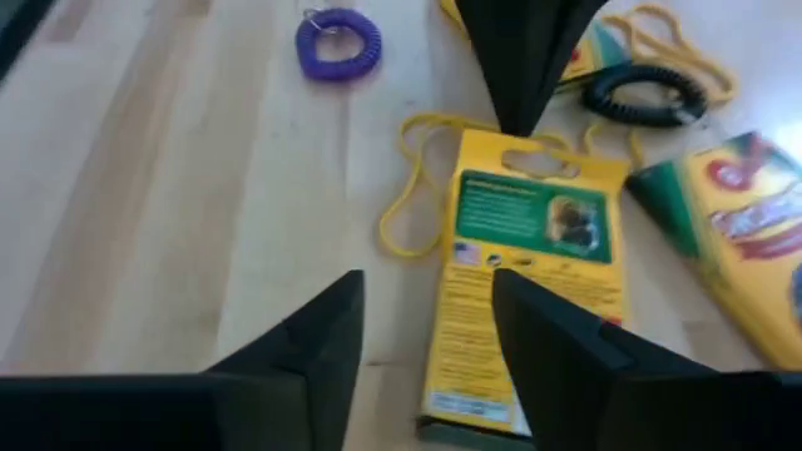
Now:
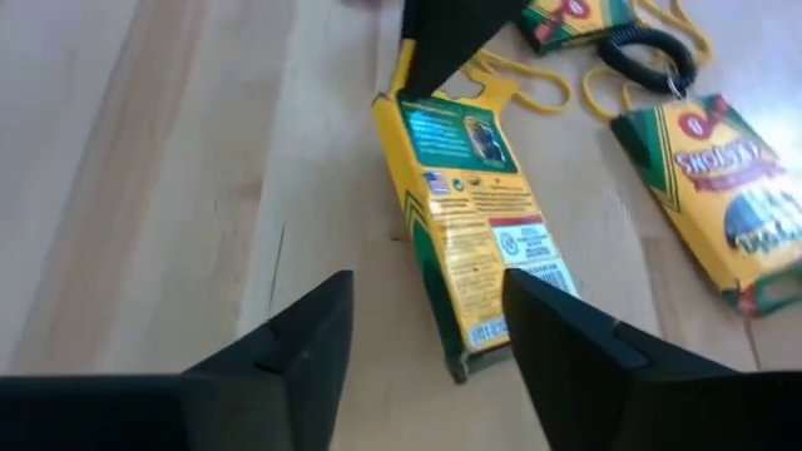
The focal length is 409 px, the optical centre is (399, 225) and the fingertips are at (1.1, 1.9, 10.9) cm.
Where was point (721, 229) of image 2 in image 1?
[785, 306]
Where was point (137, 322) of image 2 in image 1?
out of view
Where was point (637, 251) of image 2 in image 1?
[681, 340]
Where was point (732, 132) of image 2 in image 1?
[778, 178]
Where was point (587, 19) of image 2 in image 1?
[576, 63]
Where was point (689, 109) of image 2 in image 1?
[718, 156]
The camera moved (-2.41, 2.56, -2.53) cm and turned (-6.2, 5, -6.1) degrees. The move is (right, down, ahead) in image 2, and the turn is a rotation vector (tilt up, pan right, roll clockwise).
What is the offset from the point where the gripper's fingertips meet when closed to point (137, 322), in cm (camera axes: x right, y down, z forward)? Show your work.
Match in image 1: out of view, so can't triangulate
Estimated depth ≈ 14.8 cm
Right of the camera = (x − centre x) × depth ÷ focal length = (137 − 399) × 14.8 ÷ 409 = -9.5 cm
Down from the camera = (y − centre y) × depth ÷ focal length = (322 − 225) × 14.8 ÷ 409 = 3.5 cm
Offset = (right, down, depth) − fingertips = (-9.5, 3.5, 14.8) − (1.1, 1.9, 10.9) = (-10.6, 1.6, 3.9) cm
Between the fingers? no
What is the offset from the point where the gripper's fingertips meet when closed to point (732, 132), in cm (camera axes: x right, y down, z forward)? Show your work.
Match in image 1: (778, 178)
Lens distortion: small
Corrected for the turn = (778, 178) rotated by (6.2, -5, 6.1) degrees = (725, 174)
Parallax in y = 174 − 132 = 42 px
Pixels from centre = 174 − 225 = -51 px
Depth = (focal length × move down − pixels from centre × move ahead) ÷ parallax = (409 × 2.56 − (-51) × (-2.53)) ÷ 42 = (1047.04 − 129.03) ÷ 42 = 918.01 ÷ 42 = 21.9 cm
Right of the camera ≈ 18.1 cm
Down from the camera ≈ -5.1 cm
Offset = (right, down, depth) − fingertips = (18.1, -5.1, 21.9) − (1.1, 1.9, 10.9) = (17.0, -7.0, 11.0) cm
Between the fingers? no
